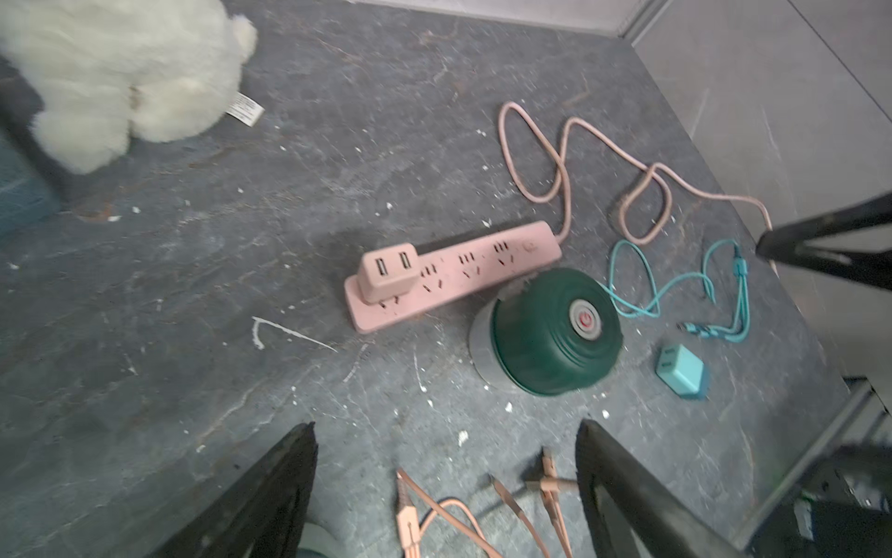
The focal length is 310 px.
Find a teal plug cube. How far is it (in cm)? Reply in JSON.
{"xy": [679, 367], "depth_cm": 34.5}
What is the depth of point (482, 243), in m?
0.312
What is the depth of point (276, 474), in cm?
7.4
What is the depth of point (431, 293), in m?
0.278
